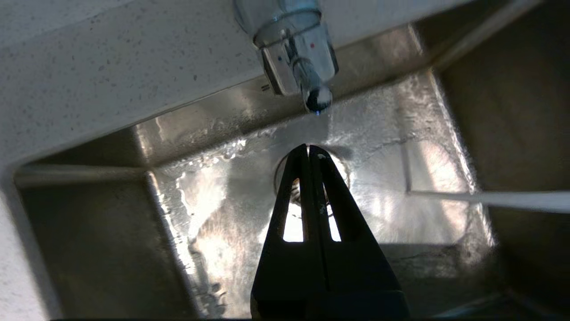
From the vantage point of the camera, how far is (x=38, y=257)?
234mm

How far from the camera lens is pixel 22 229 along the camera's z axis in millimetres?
233

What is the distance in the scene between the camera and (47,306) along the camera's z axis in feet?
0.76

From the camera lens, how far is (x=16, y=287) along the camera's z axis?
231 millimetres

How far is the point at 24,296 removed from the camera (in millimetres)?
232
